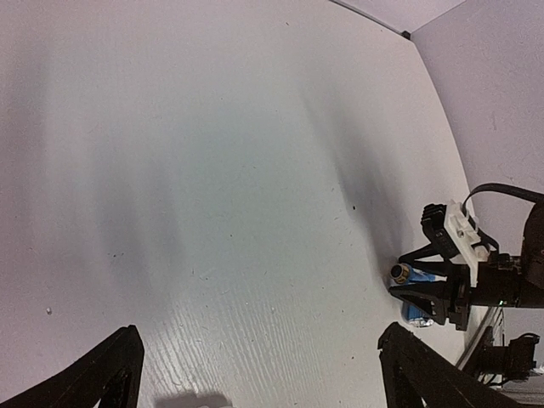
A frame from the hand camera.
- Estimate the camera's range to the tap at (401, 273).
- Depth: 31.9 centimetres.
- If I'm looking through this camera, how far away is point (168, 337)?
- 18.4 centimetres or so.
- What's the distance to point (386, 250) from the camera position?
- Roughly 33.3 centimetres from the viewpoint.
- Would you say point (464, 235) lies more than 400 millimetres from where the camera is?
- no
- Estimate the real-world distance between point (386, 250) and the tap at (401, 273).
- About 3.5 centimetres apart.
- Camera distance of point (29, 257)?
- I'd estimate 14.6 centimetres.
